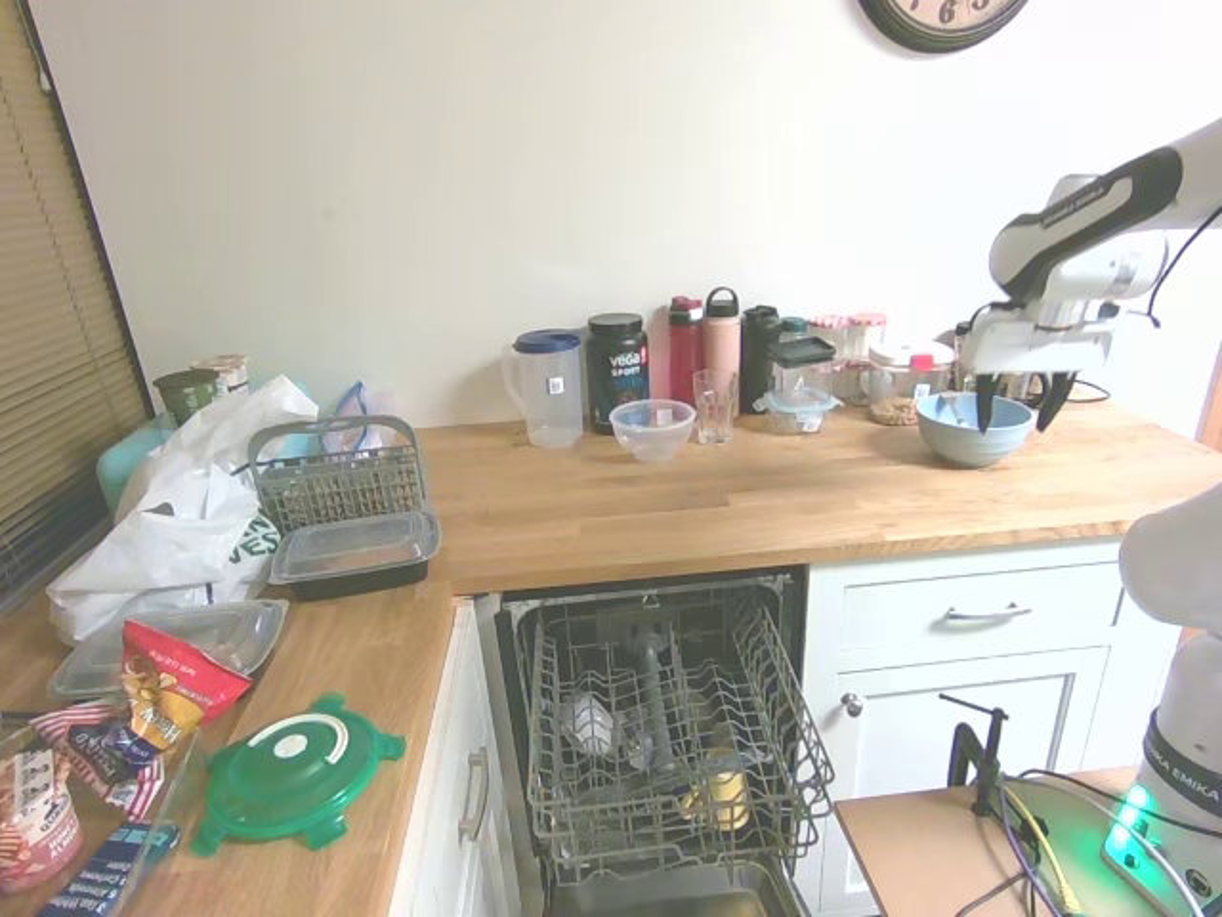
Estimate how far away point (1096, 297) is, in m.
0.854
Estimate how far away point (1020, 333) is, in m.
0.987
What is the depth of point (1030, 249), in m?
0.822
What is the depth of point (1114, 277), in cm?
83.2
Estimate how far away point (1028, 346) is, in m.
0.997
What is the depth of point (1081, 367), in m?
1.019
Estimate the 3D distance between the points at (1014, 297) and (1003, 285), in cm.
1.8
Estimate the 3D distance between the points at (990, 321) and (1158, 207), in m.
0.303
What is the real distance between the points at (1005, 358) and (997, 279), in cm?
16.9
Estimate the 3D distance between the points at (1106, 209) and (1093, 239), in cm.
3.1
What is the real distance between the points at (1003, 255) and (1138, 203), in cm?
17.0
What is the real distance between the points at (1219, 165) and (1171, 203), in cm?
4.2
